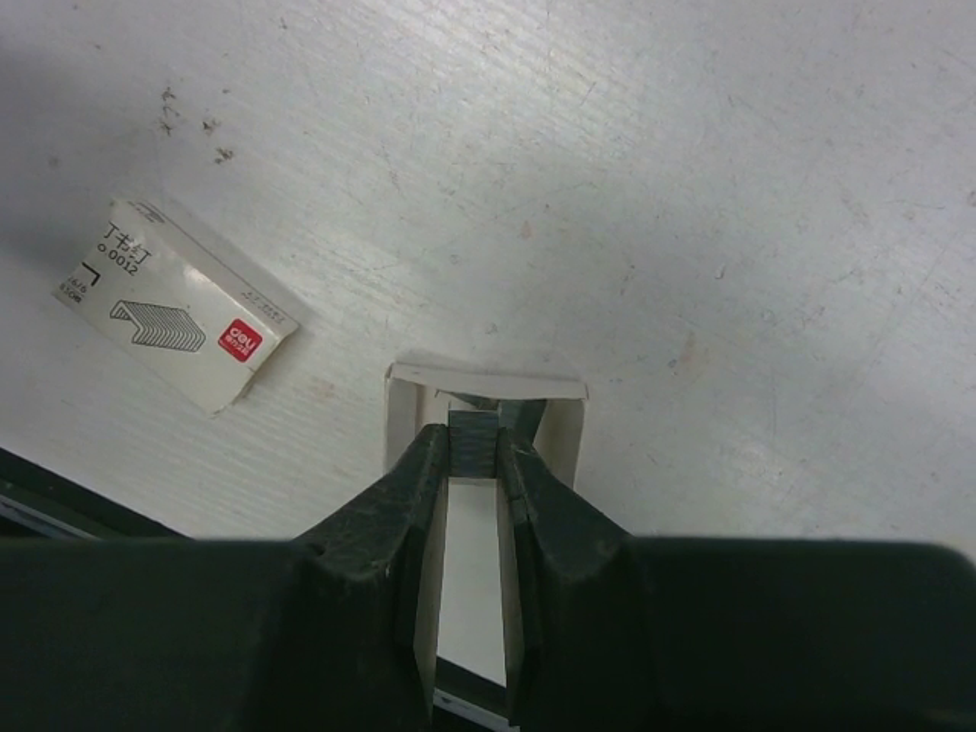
width of the staple box sleeve @ 176,304 in scene: 32 mm
the staple box sleeve @ 176,304 longest visible dimension: 48 mm
the small open cardboard tray @ 561,427 depth from viewpoint: 166 mm
